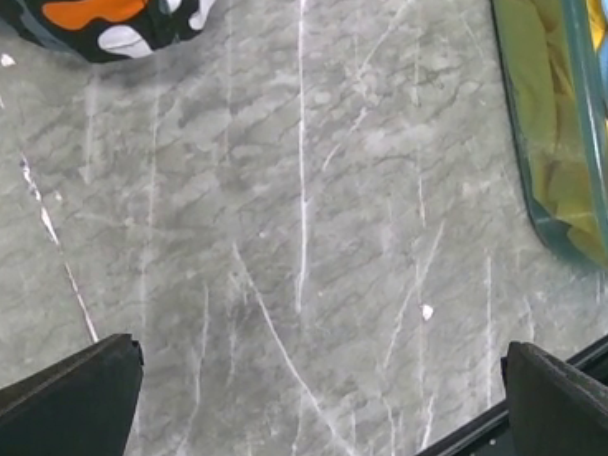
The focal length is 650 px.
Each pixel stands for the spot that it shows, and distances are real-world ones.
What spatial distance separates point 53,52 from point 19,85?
0.86 inches

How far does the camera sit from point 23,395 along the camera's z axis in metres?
0.104

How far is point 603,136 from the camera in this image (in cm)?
32.8

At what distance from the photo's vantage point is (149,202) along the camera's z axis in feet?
1.017

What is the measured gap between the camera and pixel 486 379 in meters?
0.383

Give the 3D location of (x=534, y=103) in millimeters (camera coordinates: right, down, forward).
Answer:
(137, -74, 380)

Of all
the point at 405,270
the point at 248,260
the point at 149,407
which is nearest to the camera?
the point at 149,407

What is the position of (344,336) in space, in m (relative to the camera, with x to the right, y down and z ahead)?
(0.022, 0.058, 0.345)

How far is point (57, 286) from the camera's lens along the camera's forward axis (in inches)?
11.35

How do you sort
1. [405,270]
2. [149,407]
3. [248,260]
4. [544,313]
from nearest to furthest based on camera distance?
[149,407] < [248,260] < [405,270] < [544,313]

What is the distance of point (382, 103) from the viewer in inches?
14.67

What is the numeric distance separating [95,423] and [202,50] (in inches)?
9.50

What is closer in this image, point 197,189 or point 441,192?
point 197,189

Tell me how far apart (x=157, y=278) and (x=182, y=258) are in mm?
15

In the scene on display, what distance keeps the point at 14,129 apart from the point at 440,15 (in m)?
0.250

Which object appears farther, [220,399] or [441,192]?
[441,192]

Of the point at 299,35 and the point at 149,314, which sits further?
the point at 299,35

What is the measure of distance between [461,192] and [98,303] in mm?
218

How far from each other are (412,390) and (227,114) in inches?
7.13

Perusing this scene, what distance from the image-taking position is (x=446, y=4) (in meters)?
0.401

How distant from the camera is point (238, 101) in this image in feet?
1.098

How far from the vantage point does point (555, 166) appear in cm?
37.3

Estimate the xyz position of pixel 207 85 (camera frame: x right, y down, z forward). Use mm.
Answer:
(-47, -70, 329)
